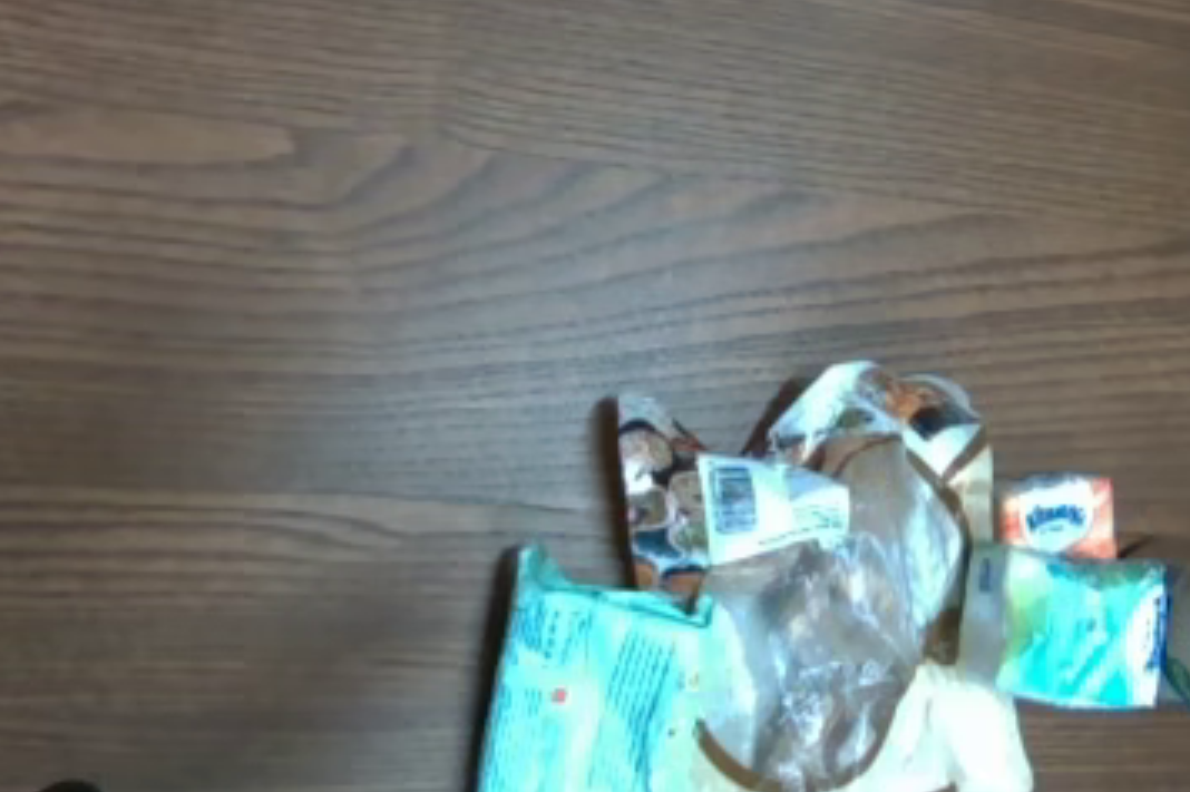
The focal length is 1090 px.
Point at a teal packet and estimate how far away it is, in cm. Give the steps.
Position in the image: (586, 763)
Edge pixels: (485, 730), (691, 774)
Apparent size = √((691 − 485)² + (774 − 730)²) = 211 px
True size ≈ 7.2 cm
Distance from the camera = focal length × true size / apparent size = 1090 × 7.2 / 211 = 37.2 cm
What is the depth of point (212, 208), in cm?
35.4
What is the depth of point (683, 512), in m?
0.364
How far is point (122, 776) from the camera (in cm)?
34.5
